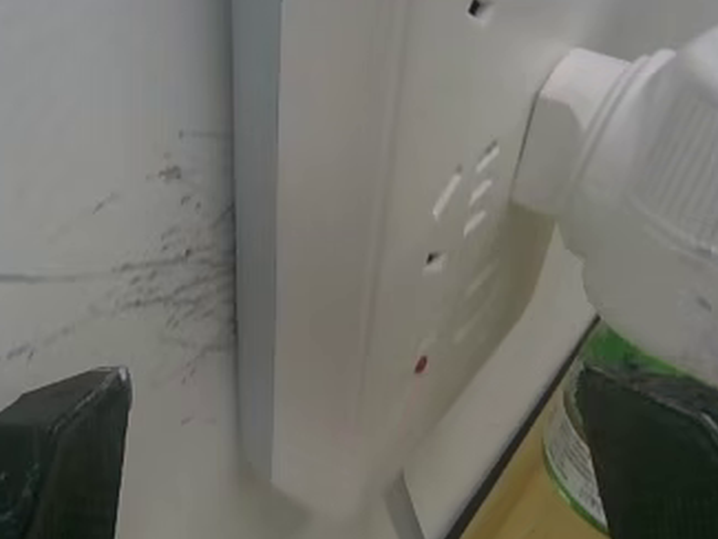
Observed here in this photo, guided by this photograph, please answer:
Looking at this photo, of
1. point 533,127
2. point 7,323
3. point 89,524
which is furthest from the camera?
point 533,127

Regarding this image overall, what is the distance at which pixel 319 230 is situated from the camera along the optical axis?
127mm

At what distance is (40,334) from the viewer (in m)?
0.115

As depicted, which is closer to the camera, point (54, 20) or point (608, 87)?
point (54, 20)

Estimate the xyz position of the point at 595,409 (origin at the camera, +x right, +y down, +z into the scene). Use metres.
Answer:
(0.025, 0.015, 0.095)

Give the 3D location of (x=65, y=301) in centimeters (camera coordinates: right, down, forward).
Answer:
(-4.1, 0.4, 11.7)

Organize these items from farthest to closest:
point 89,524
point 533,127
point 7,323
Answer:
1. point 533,127
2. point 7,323
3. point 89,524

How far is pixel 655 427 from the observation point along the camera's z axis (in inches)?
3.29

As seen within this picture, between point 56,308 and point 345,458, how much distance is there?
2.42 inches

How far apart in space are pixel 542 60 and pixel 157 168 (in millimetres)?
66

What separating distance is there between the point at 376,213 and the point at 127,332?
0.041 meters

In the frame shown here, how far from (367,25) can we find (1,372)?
0.064 m

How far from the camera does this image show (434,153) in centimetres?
12.8

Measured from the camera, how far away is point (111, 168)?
11.4 centimetres

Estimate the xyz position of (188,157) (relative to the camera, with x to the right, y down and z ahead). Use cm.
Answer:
(-2.5, -1.6, 12.6)

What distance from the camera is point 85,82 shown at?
105mm

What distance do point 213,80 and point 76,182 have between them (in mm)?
25

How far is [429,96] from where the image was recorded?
0.119m

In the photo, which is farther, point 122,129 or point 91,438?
point 122,129

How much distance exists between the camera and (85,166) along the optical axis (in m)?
0.112

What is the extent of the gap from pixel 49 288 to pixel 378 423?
0.067 m

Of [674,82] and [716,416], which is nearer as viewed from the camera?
[716,416]

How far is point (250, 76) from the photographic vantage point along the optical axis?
11.9cm
